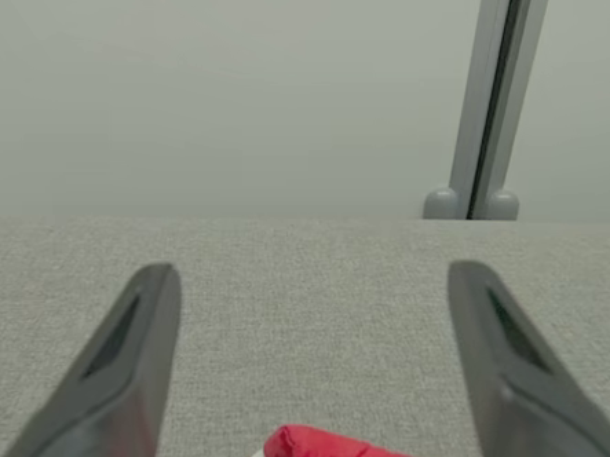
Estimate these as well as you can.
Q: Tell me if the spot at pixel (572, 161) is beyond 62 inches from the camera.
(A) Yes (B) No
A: B
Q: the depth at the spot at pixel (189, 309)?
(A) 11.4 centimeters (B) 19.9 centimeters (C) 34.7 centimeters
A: C
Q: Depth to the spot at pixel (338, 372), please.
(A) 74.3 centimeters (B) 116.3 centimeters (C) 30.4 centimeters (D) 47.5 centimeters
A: C
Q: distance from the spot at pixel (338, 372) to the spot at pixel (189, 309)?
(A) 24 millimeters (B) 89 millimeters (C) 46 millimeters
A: B
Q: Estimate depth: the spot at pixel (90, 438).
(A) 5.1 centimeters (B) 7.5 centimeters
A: B
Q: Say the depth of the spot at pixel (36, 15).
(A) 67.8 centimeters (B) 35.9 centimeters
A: A
